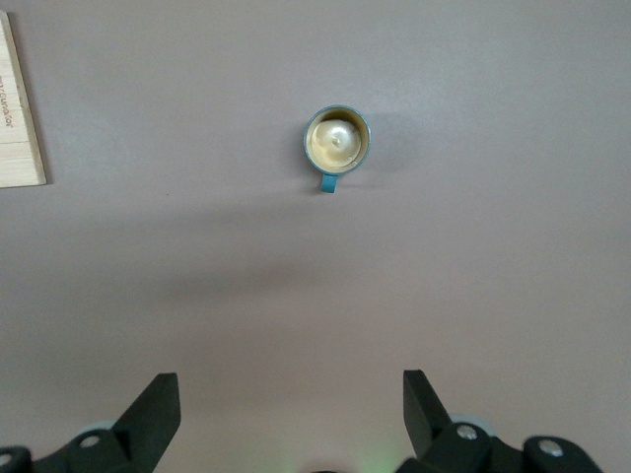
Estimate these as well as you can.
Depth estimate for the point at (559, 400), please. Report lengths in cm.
About 63.3 cm.
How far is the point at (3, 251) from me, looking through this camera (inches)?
About 24.1 in.
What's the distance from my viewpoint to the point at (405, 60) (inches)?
About 20.7 in.
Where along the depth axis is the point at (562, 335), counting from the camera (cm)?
About 60.7 cm.
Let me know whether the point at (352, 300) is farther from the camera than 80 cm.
Nope.
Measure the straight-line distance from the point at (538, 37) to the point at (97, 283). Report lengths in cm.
About 75.2 cm.
